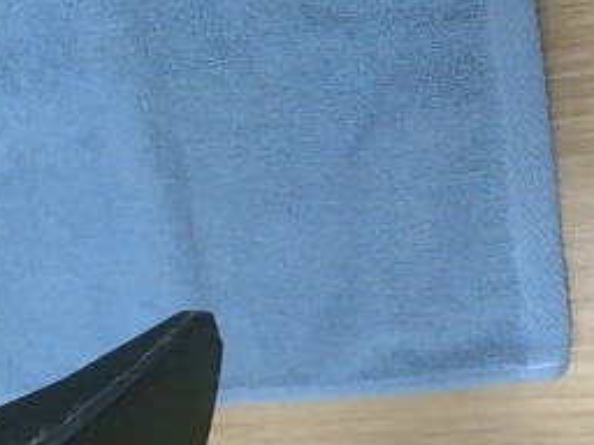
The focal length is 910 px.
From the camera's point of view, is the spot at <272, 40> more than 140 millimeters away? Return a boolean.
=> True
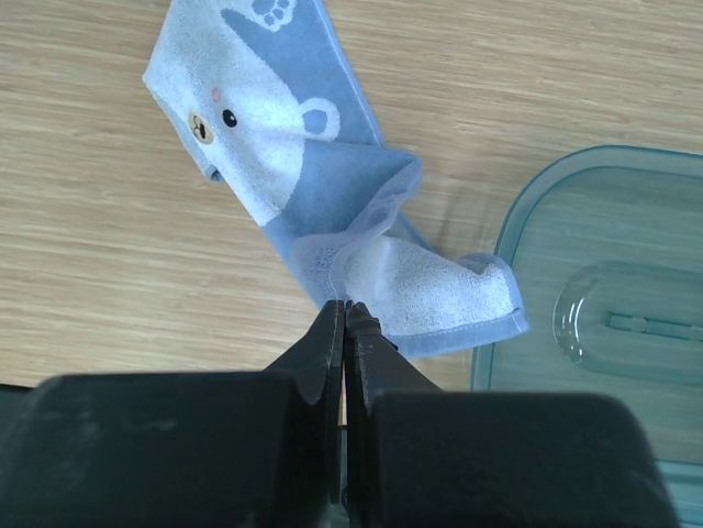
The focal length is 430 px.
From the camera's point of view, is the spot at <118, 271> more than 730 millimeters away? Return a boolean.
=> False
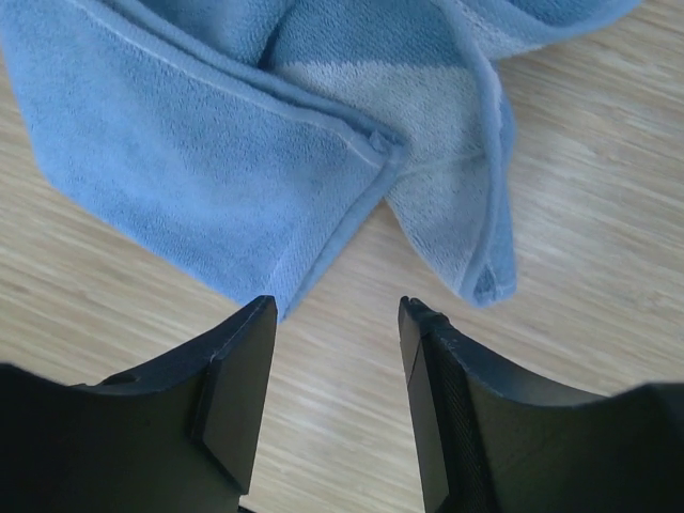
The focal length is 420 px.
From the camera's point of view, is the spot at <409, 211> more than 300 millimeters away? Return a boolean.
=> False
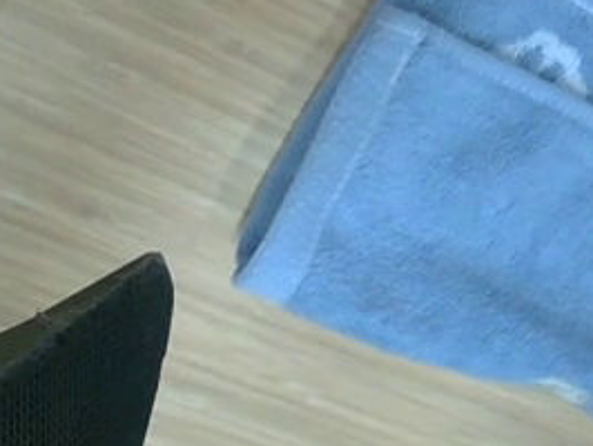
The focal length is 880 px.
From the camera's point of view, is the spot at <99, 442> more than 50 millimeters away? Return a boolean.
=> True
